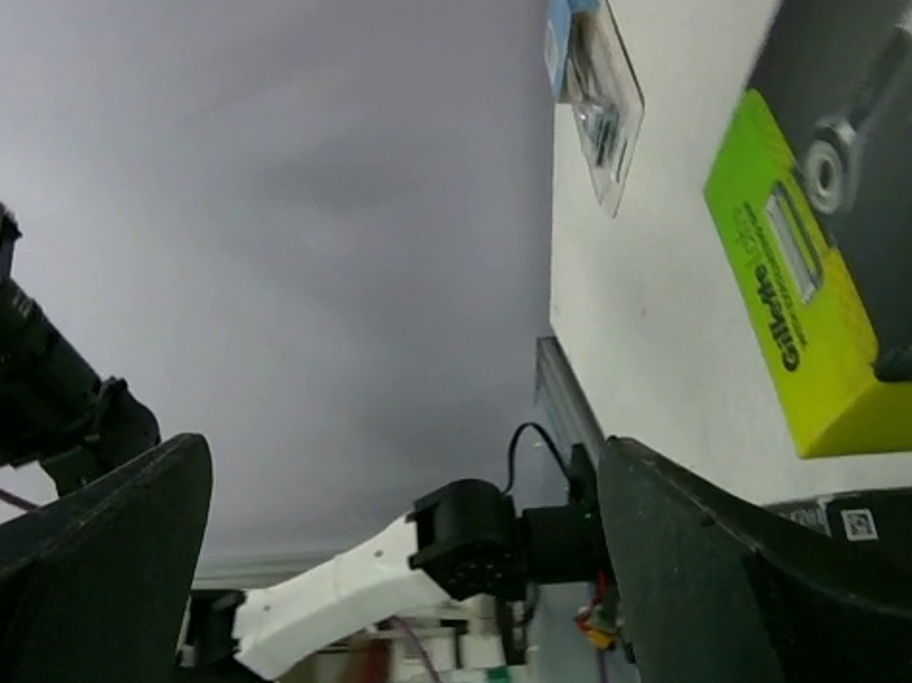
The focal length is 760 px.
**Side of the box at 864,189 with respect to the end effector: left or right? Tell me briefly.**
Looks like right.

**What's the distance from my viewpoint to the box at 864,189? Tell me briefly.**
It's 0.161m away.

